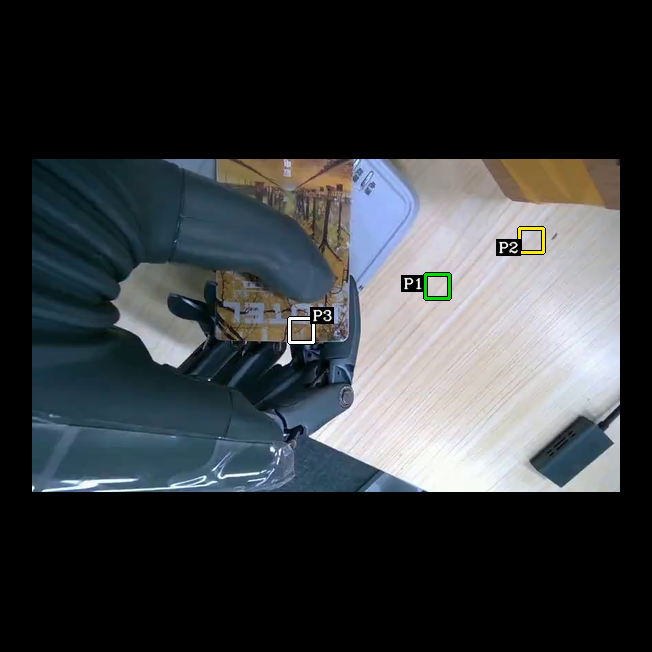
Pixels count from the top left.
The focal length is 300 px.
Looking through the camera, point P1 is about 20 cm away.
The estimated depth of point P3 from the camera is 12 cm.
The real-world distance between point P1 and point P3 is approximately 12 cm.
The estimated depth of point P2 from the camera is 20 cm.
